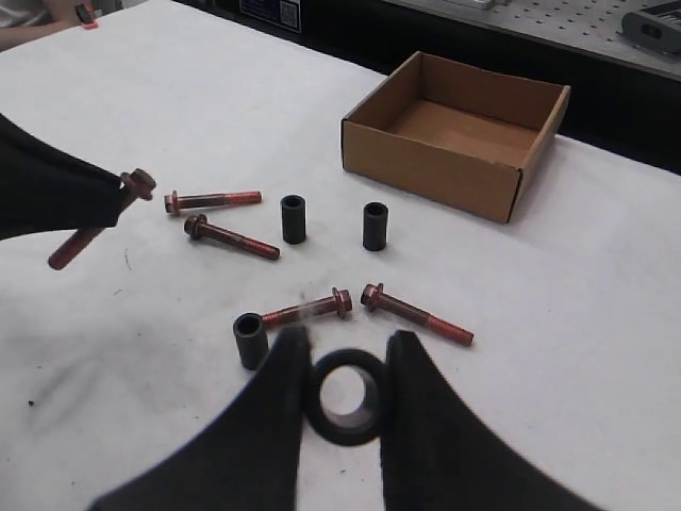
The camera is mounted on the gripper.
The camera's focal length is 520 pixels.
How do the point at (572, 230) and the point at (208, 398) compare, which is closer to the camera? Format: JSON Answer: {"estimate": "point at (208, 398)"}
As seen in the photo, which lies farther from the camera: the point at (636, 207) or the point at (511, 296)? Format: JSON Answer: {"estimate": "point at (636, 207)"}
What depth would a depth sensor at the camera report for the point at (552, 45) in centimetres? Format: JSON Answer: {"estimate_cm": 50.5}
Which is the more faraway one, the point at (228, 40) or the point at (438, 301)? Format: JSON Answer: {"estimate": "point at (228, 40)"}
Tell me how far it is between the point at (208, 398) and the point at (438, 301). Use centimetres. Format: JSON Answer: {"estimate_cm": 15.3}
